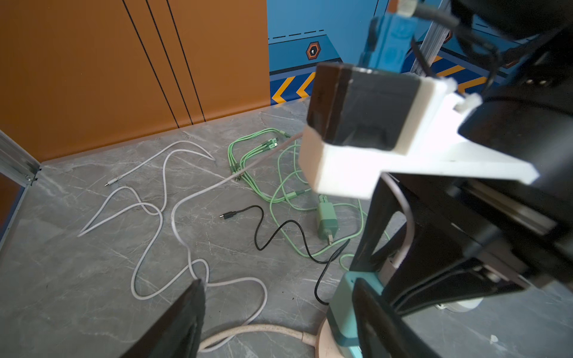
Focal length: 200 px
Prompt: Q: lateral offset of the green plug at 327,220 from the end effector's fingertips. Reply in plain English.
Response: About 2.9 inches right.

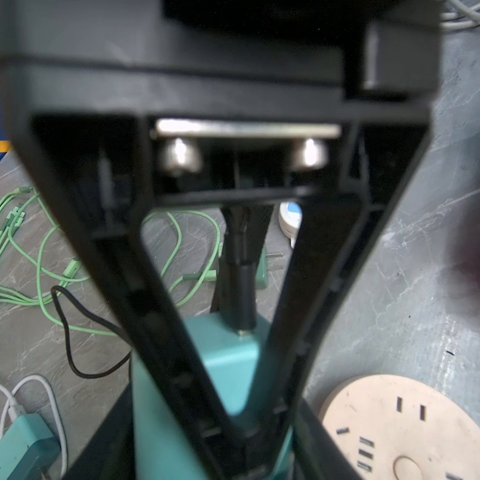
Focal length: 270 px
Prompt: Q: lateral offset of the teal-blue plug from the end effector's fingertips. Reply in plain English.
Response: About 6.2 inches left.

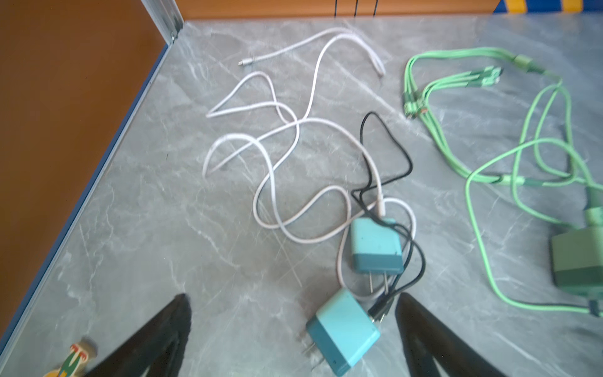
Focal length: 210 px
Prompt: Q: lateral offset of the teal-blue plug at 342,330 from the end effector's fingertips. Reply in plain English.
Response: About 1.4 inches right.

